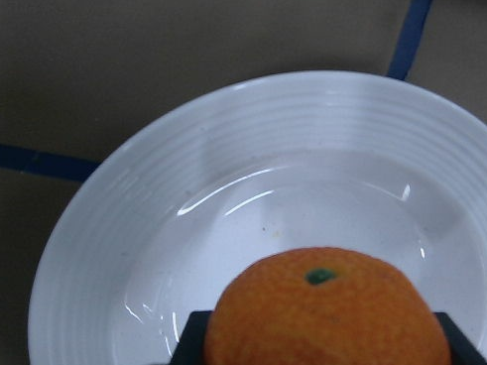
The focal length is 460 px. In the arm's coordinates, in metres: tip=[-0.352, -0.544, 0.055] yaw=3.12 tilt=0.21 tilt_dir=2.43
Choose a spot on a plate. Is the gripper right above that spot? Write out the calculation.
Plate: at (358, 161)
Spot straight below the gripper: (285, 256)
Error right in the image ≈ 0.027 m
Error up in the image ≈ 0.051 m
Image right, in the arm's axes = (cos(yaw), sin(yaw)) = (cos(3.12), sin(3.12)) = (-1.000, 0.022)
Image up, in the arm's axes = (-sin(yaw), cos(yaw)) = (-0.022, -1.000)
Move = error right × image right + error up × image up = 0.027 × (-1.000, 0.022) + 0.051 × (-0.022, -1.000) = (-0.028, -0.050) m
Target = tip + move = (-0.352, -0.544) + (-0.028, -0.050) = (-0.380, -0.594) m
Distance to move = √((-0.028)² + (-0.050)²) = 0.057 m
Lined up (within 0.02 m)? 0.057 ≥ 0.02, so no
